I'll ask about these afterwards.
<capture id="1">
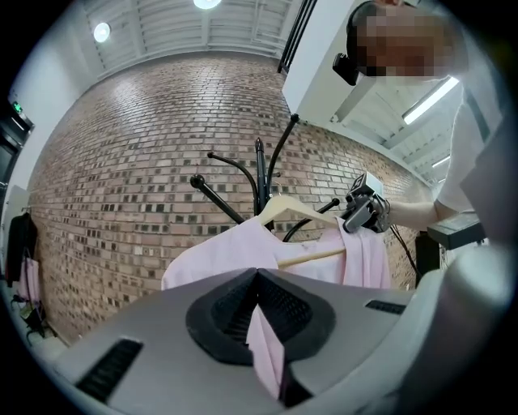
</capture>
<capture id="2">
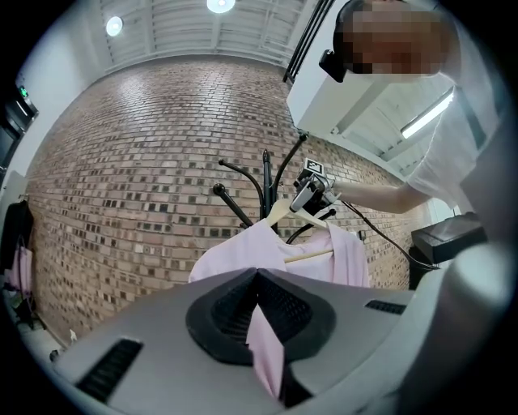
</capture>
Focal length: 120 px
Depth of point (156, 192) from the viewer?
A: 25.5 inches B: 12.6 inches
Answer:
A: 25.5 inches
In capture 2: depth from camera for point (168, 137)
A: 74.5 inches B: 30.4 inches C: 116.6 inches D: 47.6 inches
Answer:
B: 30.4 inches
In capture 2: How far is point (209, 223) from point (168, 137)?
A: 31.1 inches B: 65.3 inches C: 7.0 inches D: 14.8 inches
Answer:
A: 31.1 inches
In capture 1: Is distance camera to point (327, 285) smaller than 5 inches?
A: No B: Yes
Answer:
B: Yes
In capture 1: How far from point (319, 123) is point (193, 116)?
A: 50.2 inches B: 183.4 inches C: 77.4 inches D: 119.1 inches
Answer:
A: 50.2 inches
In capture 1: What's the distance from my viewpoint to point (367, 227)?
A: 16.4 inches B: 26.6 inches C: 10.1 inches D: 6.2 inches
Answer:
C: 10.1 inches
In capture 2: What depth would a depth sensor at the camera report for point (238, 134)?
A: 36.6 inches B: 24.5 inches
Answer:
A: 36.6 inches
